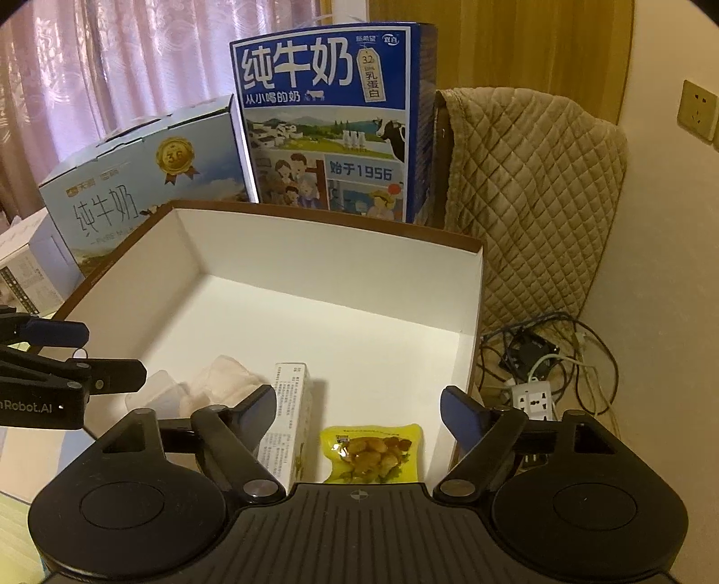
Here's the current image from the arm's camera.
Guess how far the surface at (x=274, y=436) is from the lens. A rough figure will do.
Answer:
23 centimetres
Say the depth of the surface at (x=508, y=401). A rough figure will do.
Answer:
57 centimetres
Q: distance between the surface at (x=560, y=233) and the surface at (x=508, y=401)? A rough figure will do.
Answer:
33 centimetres
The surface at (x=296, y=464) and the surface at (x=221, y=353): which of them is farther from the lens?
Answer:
the surface at (x=221, y=353)
